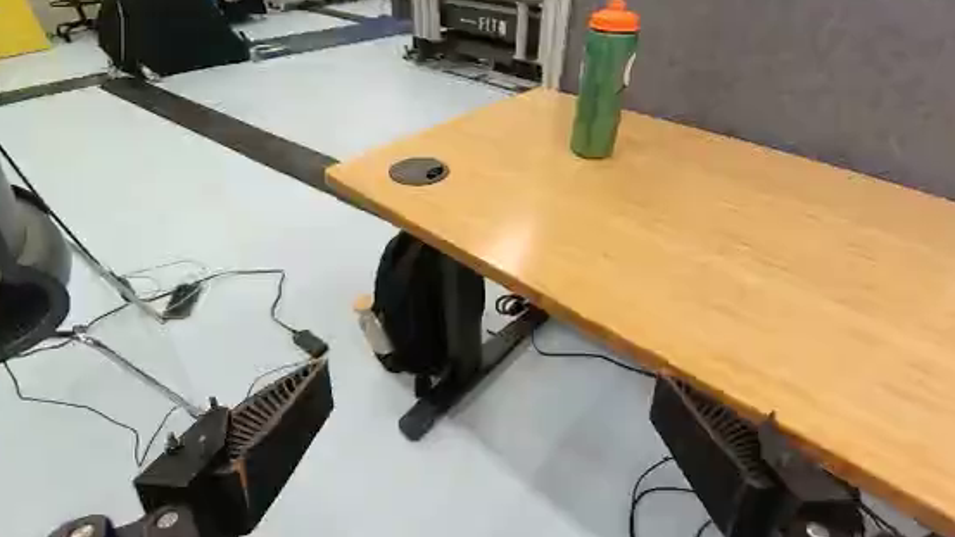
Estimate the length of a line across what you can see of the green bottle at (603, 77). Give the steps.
Actual size ≈ 7.2 cm
Opposite edges: (580, 74), (628, 82)
Size in pixels = √((628 − 580)² + (82 − 74)²) = 49 px
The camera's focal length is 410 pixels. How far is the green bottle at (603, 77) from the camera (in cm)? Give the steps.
Depth = focal length × actual size / size in pixels = 410 × 7.2 / 49 = 60.2 cm
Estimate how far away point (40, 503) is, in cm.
89.4
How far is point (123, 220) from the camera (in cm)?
172.3
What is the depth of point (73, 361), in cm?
118.8
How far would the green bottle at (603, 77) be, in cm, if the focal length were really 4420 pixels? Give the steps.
Depth = focal length × actual size / size in pixels = 4420 × 7.2 / 49 = 649.5 cm
